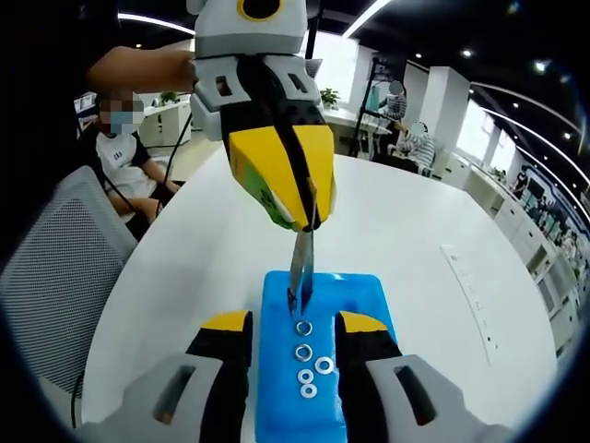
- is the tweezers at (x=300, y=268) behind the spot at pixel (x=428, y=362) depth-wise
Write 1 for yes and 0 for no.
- 0
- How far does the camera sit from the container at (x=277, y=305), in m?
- Around 0.206 m
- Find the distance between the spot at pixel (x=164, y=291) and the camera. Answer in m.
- Around 0.191 m
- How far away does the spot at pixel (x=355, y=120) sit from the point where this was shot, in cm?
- Around 183.4 cm
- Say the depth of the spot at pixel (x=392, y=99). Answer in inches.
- Around 66.9 in
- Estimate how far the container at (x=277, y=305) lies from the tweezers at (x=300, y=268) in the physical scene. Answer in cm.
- Around 12.9 cm
